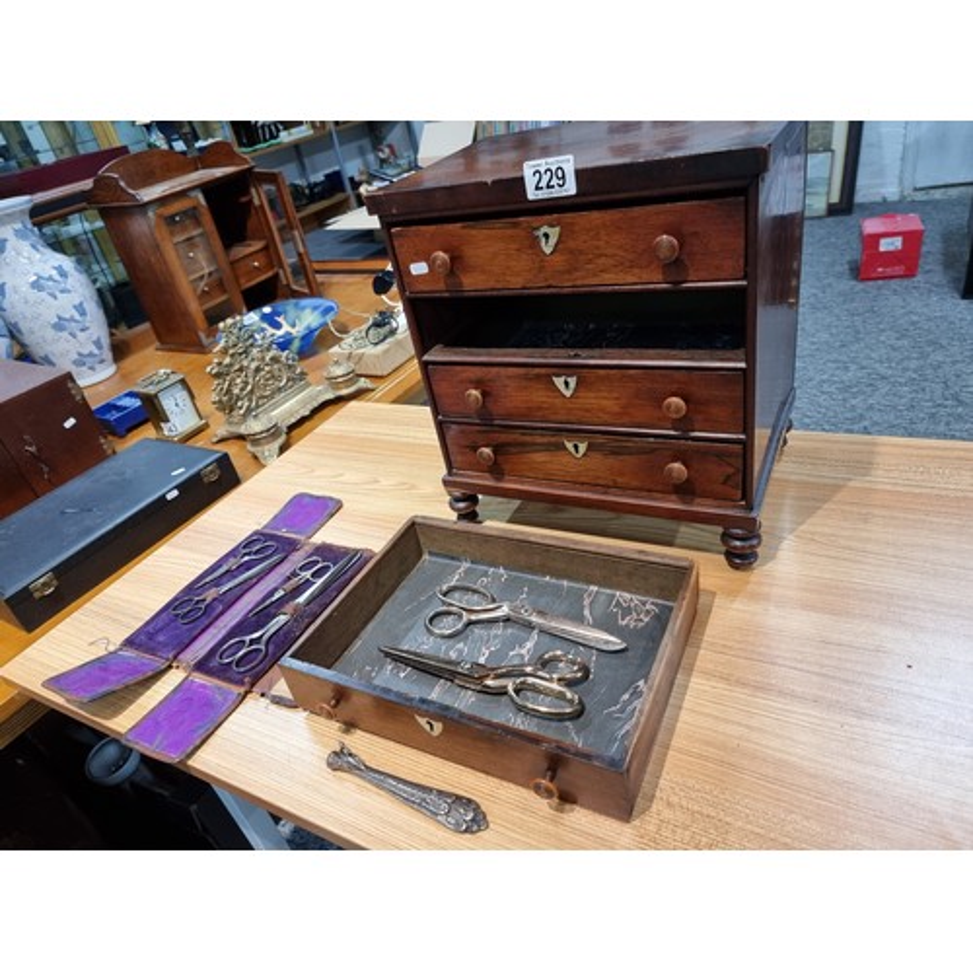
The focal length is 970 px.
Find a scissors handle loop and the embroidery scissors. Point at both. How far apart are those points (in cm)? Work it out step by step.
Scissors handle loop: pixel (547, 691), depth ~ 82.7 cm
Embroidery scissors: pixel (510, 680), depth ~ 83.5 cm
Offset in the image plane ~ 3.2 cm
Depth offset = 83.5 - 82.7 = 0.8 cm
Distance = sqrt(offset in the image plane**2 + depth offset**2) = sqrt(3.2**2 + 0.8**2) = 3.3 cm
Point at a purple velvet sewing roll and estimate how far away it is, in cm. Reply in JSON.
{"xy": [201, 588], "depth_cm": 104.8}
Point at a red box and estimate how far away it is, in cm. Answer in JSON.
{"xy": [890, 246], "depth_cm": 244.0}
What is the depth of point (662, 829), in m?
0.734
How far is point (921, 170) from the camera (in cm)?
299.9
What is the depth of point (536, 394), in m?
0.925
